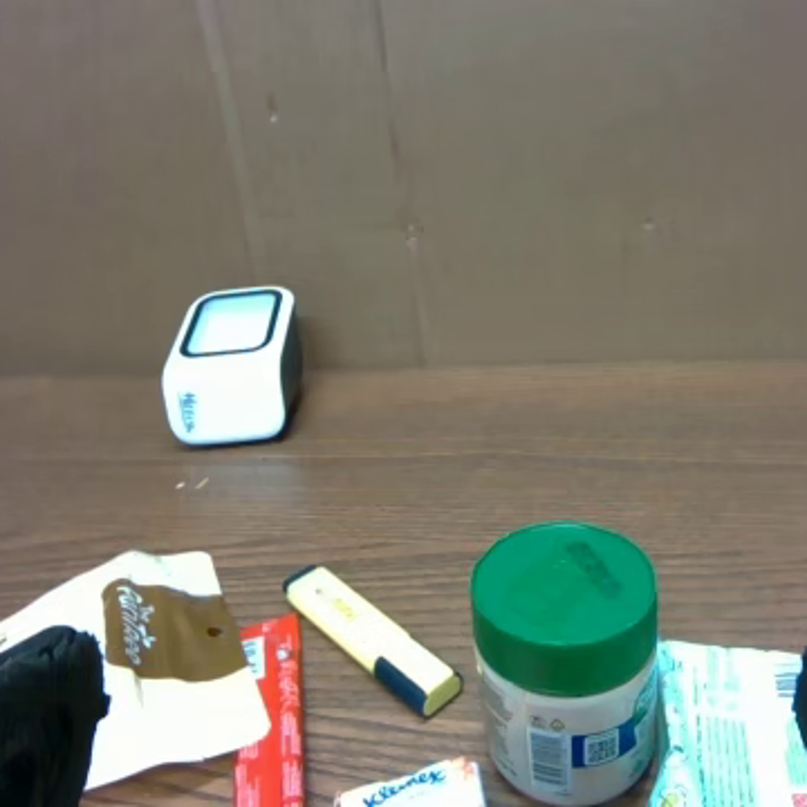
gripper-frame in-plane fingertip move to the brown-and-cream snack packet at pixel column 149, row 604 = Left by 14.9 cm, down by 16.6 cm.
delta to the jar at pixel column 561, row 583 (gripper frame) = Right by 3.7 cm, down by 9.1 cm, forward by 13.1 cm.
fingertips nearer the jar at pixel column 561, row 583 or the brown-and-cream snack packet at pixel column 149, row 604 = The jar.
